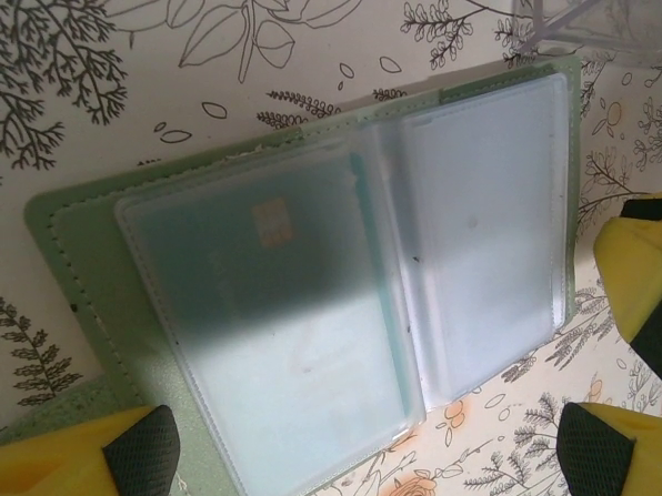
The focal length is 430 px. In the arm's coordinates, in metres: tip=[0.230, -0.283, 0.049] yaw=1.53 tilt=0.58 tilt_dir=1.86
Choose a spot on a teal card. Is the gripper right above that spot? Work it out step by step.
Teal card: at (256, 333)
Spot straight below the gripper: (301, 361)
Offset right in the image ≈ -0.012 m
Offset up in the image ≈ 0.012 m
Image right, in the arm's axes = (cos(yaw), sin(yaw)) = (cos(1.53), sin(1.53)) = (0.041, 0.999)
Image up, in the arm's axes = (-sin(yaw), cos(yaw)) = (-0.999, 0.041)
Move = offset right × image right + offset up × image up = -0.012 × (0.041, 0.999) + 0.012 × (-0.999, 0.041) = (-0.012, -0.011) m
New position = tip + move = (0.230, -0.283) + (-0.012, -0.011) = (0.218, -0.294) m
Distance to move = √((-0.012)² + (-0.011)²) = 0.016 m
Lined up (within 0.02 m)? 0.016 < 0.02, so yes
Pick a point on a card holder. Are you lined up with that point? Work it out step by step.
Card holder: at (67, 255)
Spot straight below the gripper: (301, 361)
Offset right in the image ≈ -0.050 m
Offset up in the image ≈ 0.039 m
Image right, in the arm's axes = (cos(yaw), sin(yaw)) = (cos(1.53), sin(1.53)) = (0.041, 0.999)
Image up, in the arm's axes = (-sin(yaw), cos(yaw)) = (-0.999, 0.041)
Move = offset right × image right + offset up × image up = -0.050 × (0.041, 0.999) + 0.039 × (-0.999, 0.041) = (-0.041, -0.048) m
New position = tip + move = (0.230, -0.283) + (-0.041, -0.048) = (0.189, -0.331) m
Distance to move = √((-0.041)² + (-0.048)²) = 0.063 m
Lined up (within 0.02 m)? 0.063 ≥ 0.02, so no
